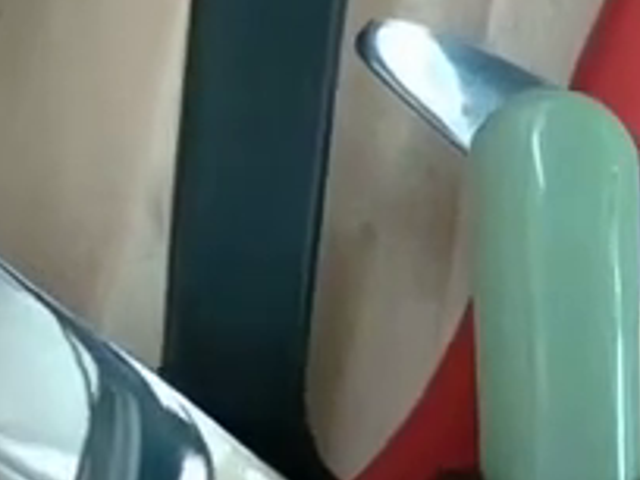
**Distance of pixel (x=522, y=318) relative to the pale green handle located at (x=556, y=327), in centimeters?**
approx. 0.3 cm

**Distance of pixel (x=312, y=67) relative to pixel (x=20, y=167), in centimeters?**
approx. 5.2 cm

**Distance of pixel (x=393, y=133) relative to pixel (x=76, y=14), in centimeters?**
approx. 5.4 cm

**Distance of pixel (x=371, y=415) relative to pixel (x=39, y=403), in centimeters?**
approx. 4.2 cm

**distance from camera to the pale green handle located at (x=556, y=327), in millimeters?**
approx. 94 mm

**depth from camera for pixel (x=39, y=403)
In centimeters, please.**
approx. 11.0 cm

